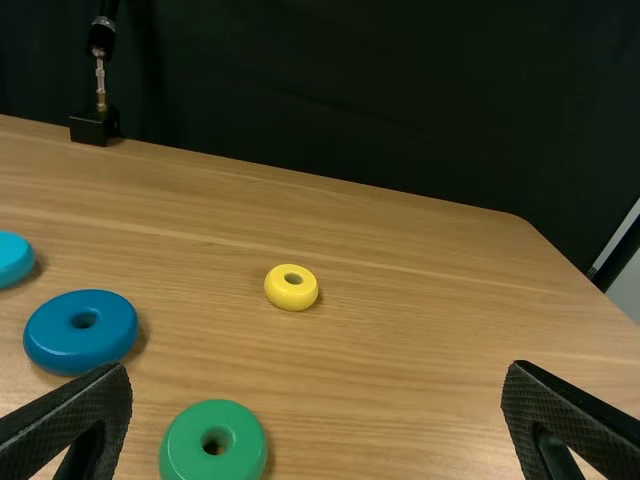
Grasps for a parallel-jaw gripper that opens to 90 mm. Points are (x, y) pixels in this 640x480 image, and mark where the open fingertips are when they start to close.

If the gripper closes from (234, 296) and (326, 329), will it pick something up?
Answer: No

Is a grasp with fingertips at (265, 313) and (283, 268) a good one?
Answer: Yes

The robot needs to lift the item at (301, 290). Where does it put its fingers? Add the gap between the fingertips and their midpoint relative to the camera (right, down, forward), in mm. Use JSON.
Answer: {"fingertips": [[252, 283], [326, 302]], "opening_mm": 69, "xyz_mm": [-22, 47, 354]}

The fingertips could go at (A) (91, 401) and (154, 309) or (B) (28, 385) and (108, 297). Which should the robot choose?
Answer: B

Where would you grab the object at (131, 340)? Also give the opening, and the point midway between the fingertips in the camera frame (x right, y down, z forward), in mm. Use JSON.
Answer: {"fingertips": [[4, 354], [153, 326]], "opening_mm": 88, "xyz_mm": [-156, 67, 263]}

